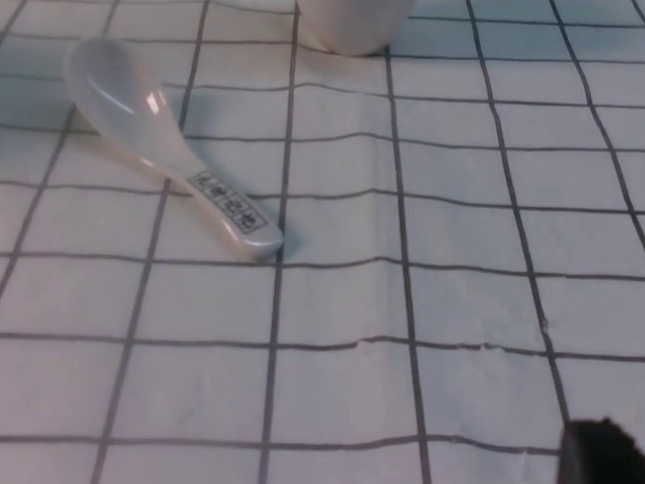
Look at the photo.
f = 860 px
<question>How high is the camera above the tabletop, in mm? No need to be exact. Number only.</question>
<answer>227</answer>
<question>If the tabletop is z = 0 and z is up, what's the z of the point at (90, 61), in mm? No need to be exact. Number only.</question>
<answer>26</answer>
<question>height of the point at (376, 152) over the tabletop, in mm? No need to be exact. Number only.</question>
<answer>0</answer>
